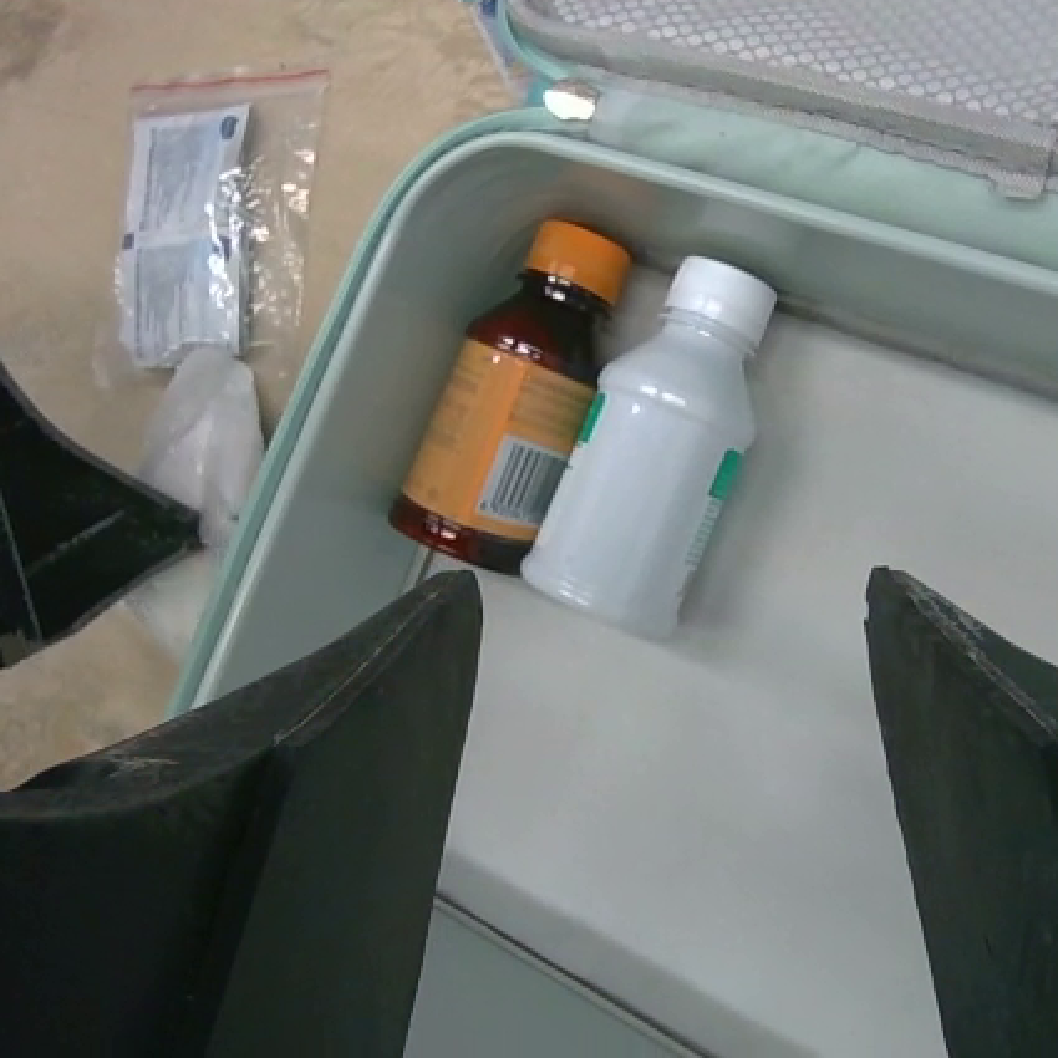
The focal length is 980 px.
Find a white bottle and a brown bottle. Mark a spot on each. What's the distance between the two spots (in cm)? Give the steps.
White bottle: pixel (638, 474), depth ≈ 25.3 cm
Brown bottle: pixel (484, 424), depth ≈ 26.6 cm
Gap in the image plane ≈ 4.4 cm
Depth gap = 26.6 - 25.3 = 1.3 cm
Total distance = sqrt(gap in the image plane^2 + depth gap^2) = sqrt(4.4^2 + 1.3^2) = 4.6 cm
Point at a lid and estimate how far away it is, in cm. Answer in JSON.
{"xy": [1031, 16], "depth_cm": 21.1}
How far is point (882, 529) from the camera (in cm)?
27.3
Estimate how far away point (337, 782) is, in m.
0.089
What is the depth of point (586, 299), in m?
0.279
